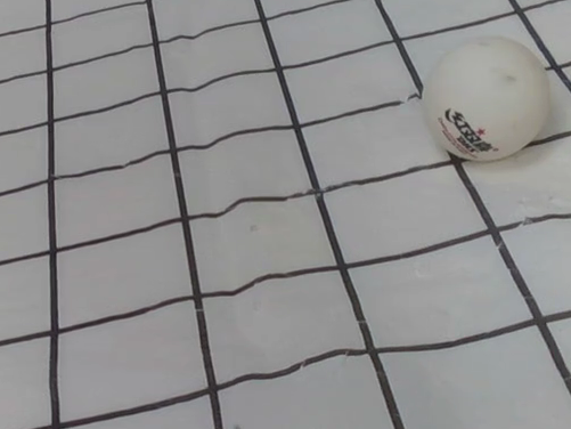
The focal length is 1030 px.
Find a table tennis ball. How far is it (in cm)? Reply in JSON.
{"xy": [487, 92], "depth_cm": 31.8}
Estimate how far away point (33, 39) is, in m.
0.456
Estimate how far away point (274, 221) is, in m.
0.340
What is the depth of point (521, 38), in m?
0.388
